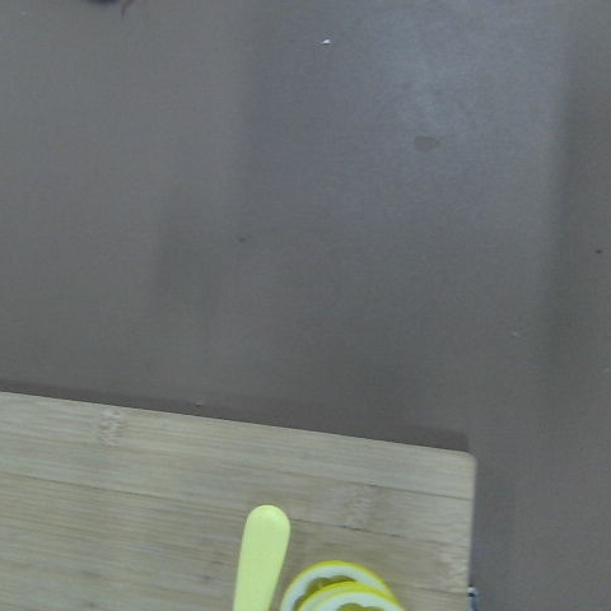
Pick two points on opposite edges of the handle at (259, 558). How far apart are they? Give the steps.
Real span ≈ 2.1 cm
Edges: (240, 555), (281, 563)
Span in pixels = √((281 − 240)² + (563 − 555)²) = 42 px
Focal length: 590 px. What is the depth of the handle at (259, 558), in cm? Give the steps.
Depth = focal length × real span ÷ span in pixels = 590 × 2.1 ÷ 42 = 29.5 cm
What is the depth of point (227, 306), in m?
0.324
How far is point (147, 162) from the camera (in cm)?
34.0
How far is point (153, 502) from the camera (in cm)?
31.0
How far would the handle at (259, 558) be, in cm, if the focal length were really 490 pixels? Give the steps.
Depth = focal length × real span ÷ span in pixels = 490 × 2.1 ÷ 42 = 24.5 cm
